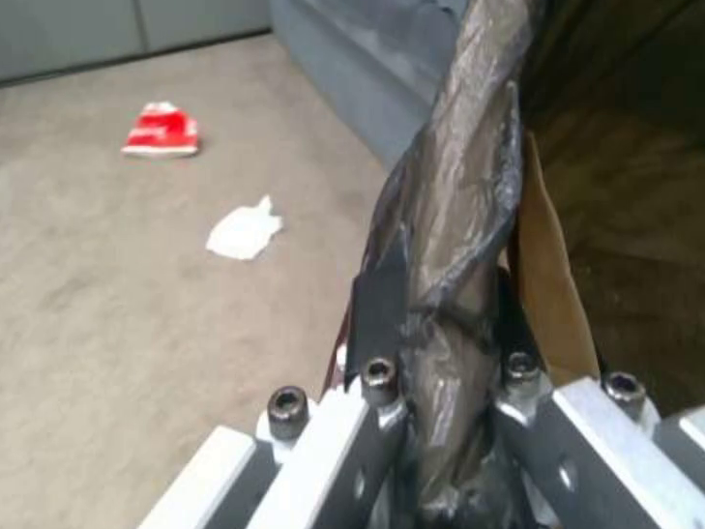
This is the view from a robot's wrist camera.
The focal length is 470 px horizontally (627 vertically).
farther from camera (the spot at (109,380) vs the spot at (54,38)): The spot at (54,38)
farther from camera (the spot at (1,208) vs the spot at (139,485)): The spot at (1,208)
farther from camera (the spot at (127,27) vs the spot at (56,188)): The spot at (127,27)
distance from the spot at (56,188) to the spot at (263,170): 0.373 m
line length the spot at (139,485) to the spot at (109,380): 0.132 m
